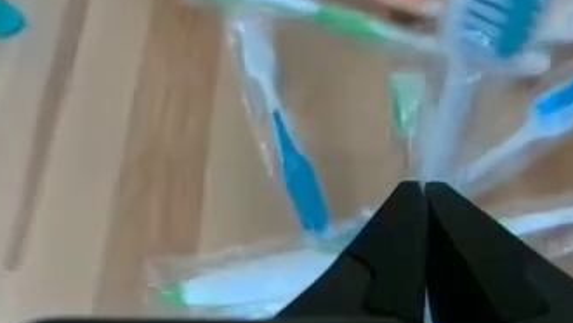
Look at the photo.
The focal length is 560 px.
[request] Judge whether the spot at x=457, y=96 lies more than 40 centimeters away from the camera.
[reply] no
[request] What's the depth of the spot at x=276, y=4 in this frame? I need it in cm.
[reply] 27.6
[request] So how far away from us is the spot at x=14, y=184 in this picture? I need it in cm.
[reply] 30.1
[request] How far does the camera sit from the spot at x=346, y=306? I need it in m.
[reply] 0.062
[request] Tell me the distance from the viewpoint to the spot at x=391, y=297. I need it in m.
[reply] 0.063
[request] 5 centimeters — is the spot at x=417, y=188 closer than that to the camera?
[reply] no
